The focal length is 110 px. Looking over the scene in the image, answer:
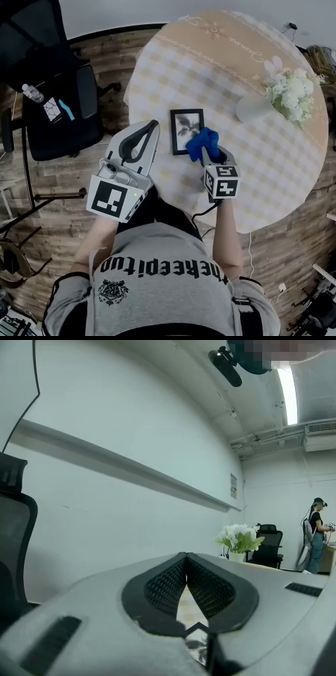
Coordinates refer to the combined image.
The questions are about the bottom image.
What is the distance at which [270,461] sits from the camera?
2028 millimetres

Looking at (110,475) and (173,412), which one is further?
(173,412)

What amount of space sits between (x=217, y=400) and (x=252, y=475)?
2.07 meters

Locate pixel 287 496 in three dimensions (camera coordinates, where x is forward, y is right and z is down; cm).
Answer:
(168.3, 267.2, -19.3)

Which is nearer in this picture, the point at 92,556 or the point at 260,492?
the point at 92,556

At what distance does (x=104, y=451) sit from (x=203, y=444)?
4.625 feet

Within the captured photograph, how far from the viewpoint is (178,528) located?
4.627ft

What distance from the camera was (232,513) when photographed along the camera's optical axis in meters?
2.35

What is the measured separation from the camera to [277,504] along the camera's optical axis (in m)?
1.86

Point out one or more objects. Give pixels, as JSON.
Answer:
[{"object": "person", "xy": [314, 543]}]

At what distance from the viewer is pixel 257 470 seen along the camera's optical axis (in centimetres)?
231.3

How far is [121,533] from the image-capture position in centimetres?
100.5

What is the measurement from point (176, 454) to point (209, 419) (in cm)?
136.7

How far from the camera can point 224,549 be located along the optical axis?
2167 millimetres

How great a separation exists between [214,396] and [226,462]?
51.86 inches

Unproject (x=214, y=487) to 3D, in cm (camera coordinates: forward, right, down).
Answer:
(169.3, 75.7, -32.3)

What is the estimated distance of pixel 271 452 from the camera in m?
2.00

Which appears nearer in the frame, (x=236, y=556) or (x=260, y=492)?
(x=236, y=556)
